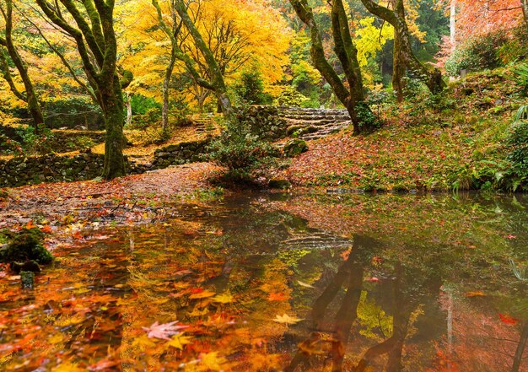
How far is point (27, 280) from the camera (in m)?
2.17
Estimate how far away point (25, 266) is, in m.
2.42
